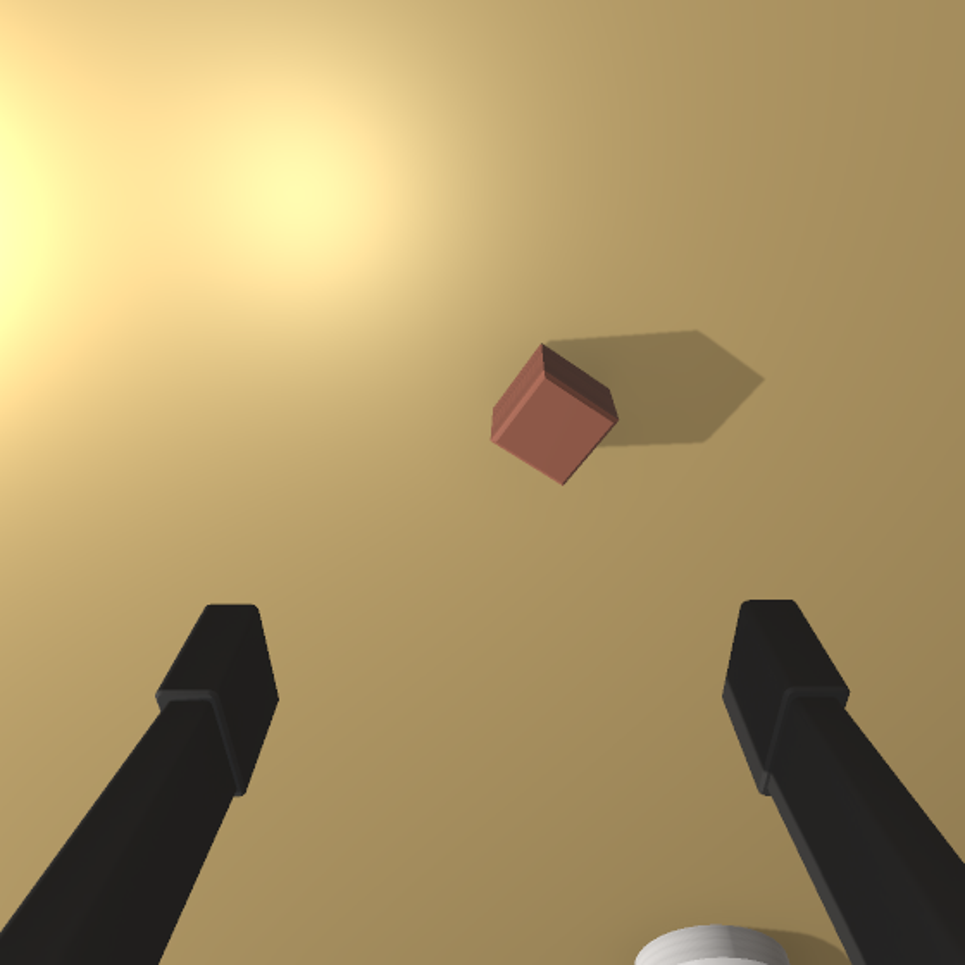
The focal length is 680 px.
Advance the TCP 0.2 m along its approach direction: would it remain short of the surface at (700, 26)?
No
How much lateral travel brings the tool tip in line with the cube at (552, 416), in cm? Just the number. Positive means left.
-1.7
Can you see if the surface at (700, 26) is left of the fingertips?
No
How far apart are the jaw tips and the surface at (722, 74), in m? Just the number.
0.169
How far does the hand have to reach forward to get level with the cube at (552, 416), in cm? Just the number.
10.2
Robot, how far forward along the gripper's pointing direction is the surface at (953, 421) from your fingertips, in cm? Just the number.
12.6
